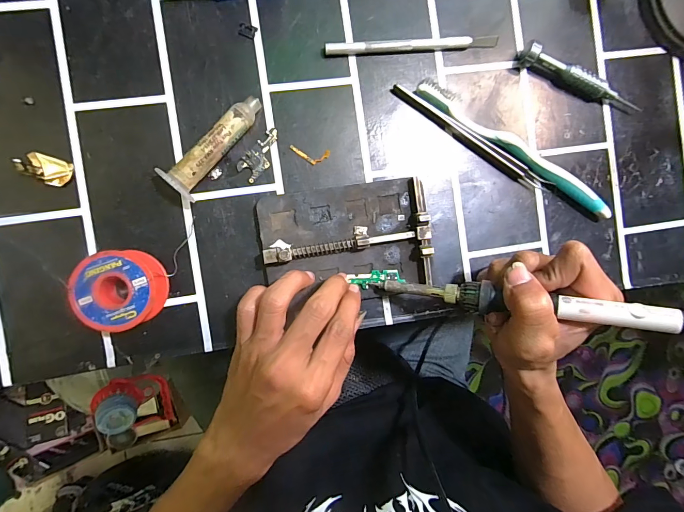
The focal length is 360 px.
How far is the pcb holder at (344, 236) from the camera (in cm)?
27.0
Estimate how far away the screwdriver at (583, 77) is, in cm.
29.3
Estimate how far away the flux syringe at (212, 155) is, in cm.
26.1
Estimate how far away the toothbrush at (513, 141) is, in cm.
28.9
